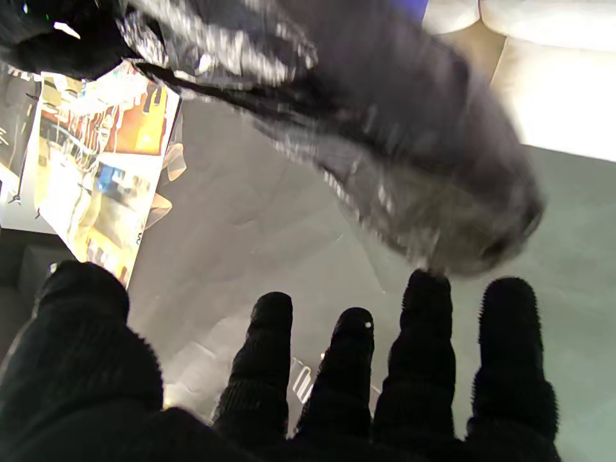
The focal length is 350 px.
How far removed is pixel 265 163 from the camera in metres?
0.818

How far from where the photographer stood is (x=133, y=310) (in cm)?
106.0

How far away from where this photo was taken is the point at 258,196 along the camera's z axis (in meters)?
0.812

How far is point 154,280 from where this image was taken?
1.020 m

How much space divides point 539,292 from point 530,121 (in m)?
0.241

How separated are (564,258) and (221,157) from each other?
2.527ft

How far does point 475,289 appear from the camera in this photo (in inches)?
19.65

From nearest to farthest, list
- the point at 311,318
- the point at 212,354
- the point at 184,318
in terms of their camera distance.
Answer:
the point at 311,318 → the point at 212,354 → the point at 184,318

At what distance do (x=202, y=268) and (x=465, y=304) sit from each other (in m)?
0.633

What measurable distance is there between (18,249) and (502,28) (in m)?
6.107

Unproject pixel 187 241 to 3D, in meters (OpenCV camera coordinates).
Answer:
(-0.324, 0.030, 0.954)

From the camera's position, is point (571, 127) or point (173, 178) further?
point (173, 178)

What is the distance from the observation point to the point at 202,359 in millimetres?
836

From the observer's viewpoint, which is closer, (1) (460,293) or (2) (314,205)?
(1) (460,293)

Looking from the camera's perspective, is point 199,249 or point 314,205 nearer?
point 314,205

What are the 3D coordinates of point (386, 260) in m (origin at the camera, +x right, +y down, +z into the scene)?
(0.135, 0.052, 0.596)

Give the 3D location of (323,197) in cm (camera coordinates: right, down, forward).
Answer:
(3.0, -6.4, 69.4)

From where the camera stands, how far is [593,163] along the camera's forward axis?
0.441 m

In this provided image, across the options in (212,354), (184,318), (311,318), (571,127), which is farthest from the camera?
(184,318)

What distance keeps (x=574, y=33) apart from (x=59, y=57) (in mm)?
582

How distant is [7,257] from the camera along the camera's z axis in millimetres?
4792

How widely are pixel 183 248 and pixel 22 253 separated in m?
5.354

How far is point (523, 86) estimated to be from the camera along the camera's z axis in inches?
19.92
